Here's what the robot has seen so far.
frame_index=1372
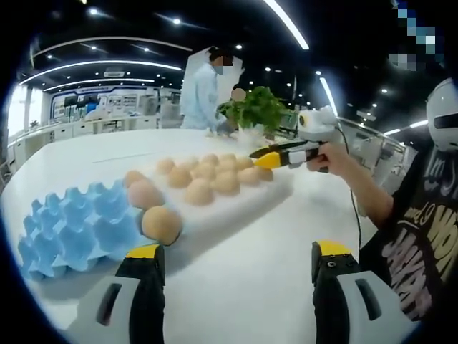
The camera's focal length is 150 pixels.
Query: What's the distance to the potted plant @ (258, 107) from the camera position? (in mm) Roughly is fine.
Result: 687
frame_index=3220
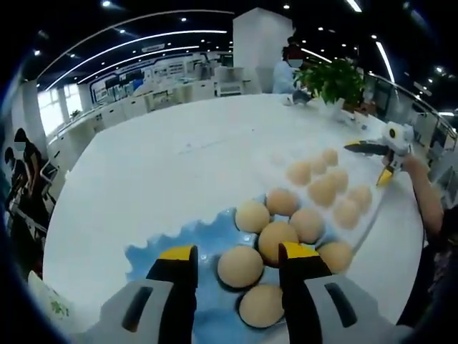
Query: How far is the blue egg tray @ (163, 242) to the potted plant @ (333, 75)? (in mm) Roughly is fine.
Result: 826
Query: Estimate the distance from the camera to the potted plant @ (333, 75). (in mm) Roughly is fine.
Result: 476
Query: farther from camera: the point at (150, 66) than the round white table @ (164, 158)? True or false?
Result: True
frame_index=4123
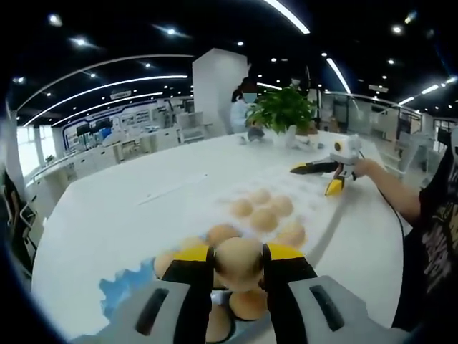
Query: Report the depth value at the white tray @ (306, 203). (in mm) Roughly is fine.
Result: 277
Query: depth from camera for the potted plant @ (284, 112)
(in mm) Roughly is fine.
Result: 661
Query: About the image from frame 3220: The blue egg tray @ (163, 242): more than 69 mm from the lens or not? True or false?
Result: True
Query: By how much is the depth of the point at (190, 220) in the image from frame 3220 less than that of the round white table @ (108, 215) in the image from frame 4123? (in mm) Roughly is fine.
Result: 87
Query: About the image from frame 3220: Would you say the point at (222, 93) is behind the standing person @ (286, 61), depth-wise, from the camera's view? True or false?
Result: True
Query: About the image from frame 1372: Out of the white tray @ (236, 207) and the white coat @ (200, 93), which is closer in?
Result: white tray
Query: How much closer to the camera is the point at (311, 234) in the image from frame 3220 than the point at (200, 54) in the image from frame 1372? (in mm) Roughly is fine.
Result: 2673
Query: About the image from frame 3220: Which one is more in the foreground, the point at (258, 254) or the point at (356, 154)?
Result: point at (258, 254)
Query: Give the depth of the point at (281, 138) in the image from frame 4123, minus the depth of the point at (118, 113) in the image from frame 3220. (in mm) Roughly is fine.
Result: -947
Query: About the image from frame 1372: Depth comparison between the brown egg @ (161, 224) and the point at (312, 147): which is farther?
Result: point at (312, 147)
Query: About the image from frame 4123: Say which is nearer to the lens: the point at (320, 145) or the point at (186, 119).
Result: point at (320, 145)
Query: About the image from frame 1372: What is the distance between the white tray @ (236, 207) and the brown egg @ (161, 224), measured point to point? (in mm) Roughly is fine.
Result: 100
